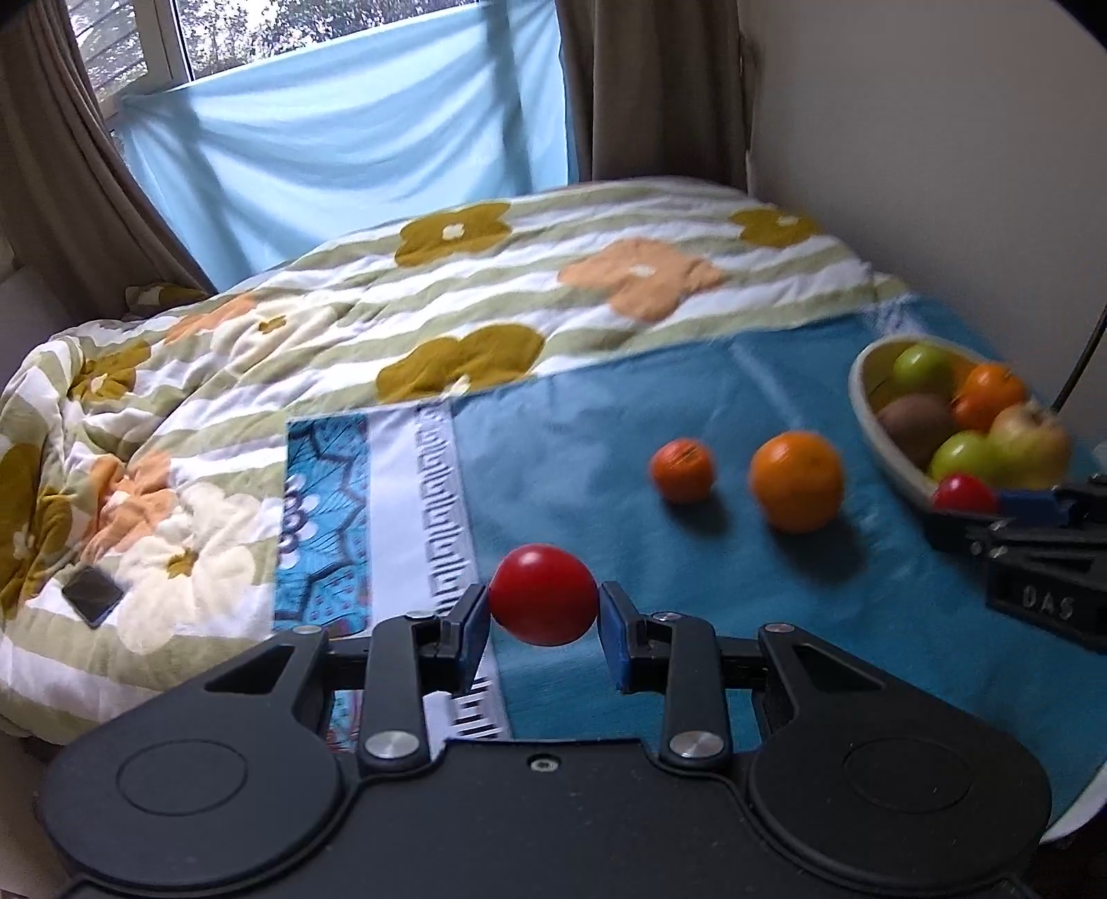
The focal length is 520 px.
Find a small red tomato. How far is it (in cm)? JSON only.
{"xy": [544, 597], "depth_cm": 14.0}
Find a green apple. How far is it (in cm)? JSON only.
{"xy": [920, 369], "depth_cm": 29.4}
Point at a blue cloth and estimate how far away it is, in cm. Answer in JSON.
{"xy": [267, 160], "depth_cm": 111.5}
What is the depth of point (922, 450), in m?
0.271
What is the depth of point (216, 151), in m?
1.029
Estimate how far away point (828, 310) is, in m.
0.732
